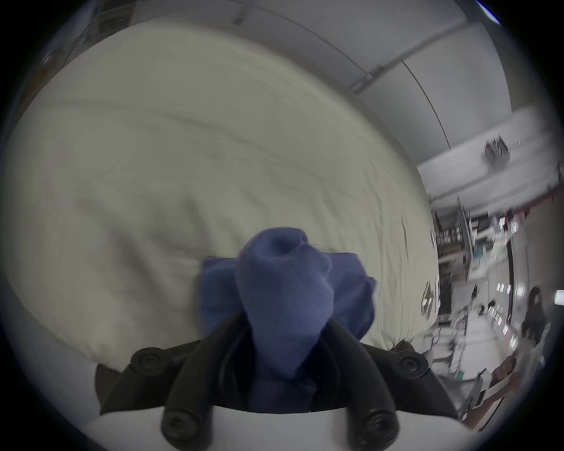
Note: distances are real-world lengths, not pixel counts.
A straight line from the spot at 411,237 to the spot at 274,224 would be 23 inches long.
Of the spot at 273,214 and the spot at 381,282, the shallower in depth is the spot at 273,214.
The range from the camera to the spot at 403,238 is 18 inches.
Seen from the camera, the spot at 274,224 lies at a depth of 8 inches.
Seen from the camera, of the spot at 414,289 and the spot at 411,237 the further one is the spot at 411,237.
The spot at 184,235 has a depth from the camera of 6 inches.
